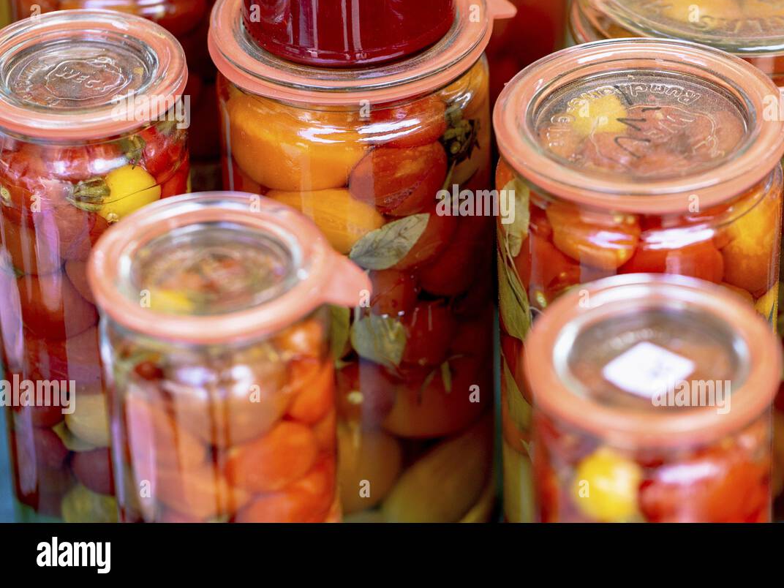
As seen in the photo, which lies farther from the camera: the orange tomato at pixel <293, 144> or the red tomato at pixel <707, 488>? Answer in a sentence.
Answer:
The orange tomato is farther.
